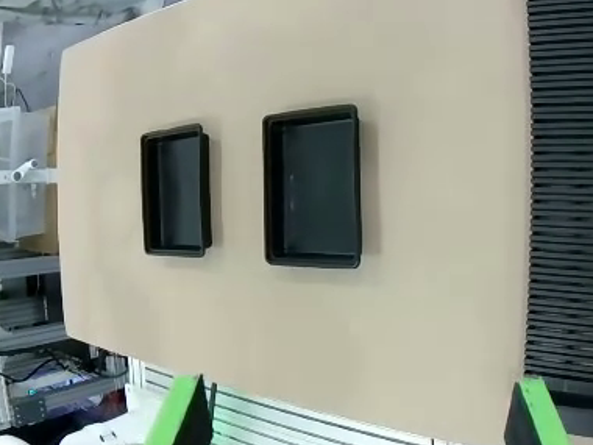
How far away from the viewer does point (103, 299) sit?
1.007m

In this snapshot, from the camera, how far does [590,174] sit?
18.82 inches

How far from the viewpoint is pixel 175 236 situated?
86.4cm

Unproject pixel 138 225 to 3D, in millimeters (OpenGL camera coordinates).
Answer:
(-270, -4, -927)

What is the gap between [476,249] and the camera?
57.4cm

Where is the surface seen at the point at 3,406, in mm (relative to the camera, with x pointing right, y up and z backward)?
(-1127, -684, -1847)

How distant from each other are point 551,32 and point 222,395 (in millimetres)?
841

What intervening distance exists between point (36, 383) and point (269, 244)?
1.885 meters

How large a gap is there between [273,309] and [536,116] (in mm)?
425

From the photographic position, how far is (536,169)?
0.511m

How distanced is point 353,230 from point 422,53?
0.223 meters

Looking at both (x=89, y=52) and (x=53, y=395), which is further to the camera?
(x=53, y=395)

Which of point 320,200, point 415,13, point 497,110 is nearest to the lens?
point 497,110

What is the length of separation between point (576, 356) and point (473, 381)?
128 millimetres

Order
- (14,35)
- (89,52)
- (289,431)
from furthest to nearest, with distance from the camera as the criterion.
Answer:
1. (14,35)
2. (89,52)
3. (289,431)

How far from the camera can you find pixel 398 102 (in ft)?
2.042

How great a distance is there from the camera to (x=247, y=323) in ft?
2.567

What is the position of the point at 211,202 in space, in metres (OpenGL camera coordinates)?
(-0.125, 0.030, -0.814)

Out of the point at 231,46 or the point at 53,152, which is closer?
the point at 231,46

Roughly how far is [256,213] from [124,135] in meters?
0.338

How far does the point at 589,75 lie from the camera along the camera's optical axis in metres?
0.472

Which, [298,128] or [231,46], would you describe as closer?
[298,128]

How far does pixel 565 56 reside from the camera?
1.585 feet
